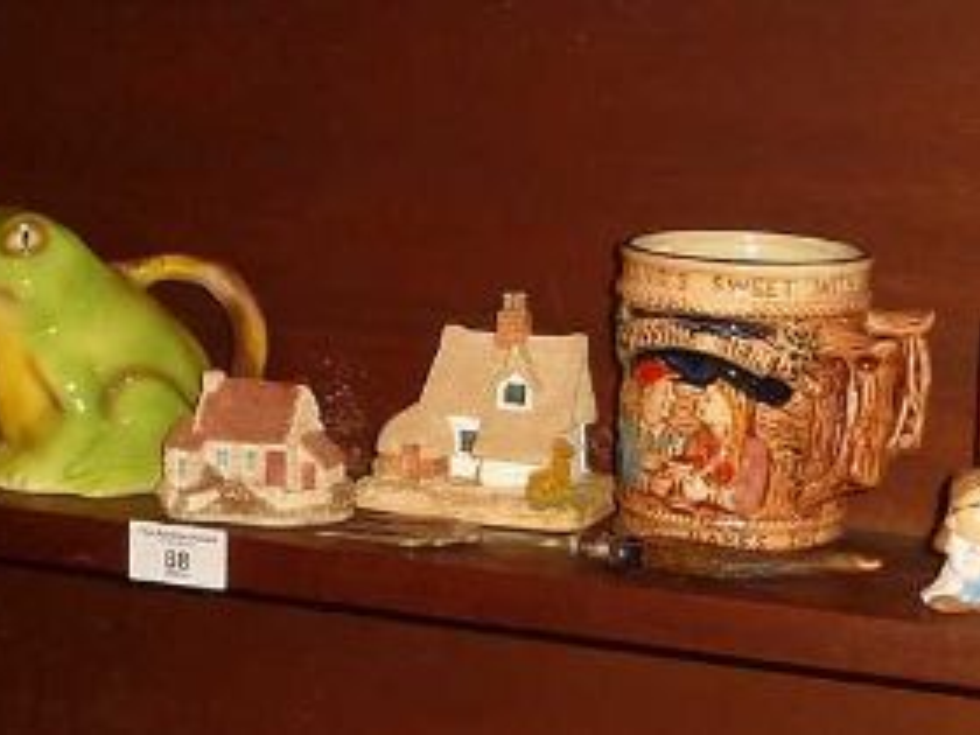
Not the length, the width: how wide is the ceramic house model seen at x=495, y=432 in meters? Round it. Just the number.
0.1
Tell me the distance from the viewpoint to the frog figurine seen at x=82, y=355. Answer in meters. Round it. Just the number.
1.8
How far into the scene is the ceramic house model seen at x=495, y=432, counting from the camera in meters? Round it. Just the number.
1.8
